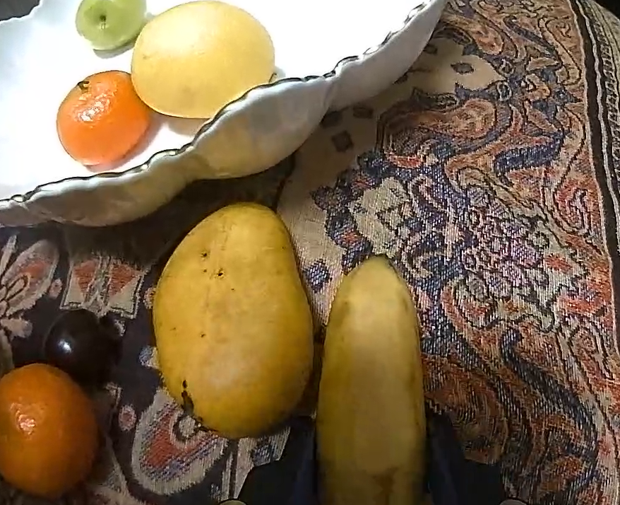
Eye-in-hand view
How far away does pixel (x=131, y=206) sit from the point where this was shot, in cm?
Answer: Somewhere near 12.8 cm.
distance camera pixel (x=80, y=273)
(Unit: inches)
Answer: That's 6.8 in.
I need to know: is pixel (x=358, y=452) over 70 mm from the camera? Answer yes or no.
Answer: Yes
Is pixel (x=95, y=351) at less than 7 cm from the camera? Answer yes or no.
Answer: No
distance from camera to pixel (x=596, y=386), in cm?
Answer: Depth: 11.0 cm.
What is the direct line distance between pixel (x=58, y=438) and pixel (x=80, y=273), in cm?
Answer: It comes to 8.2 cm.
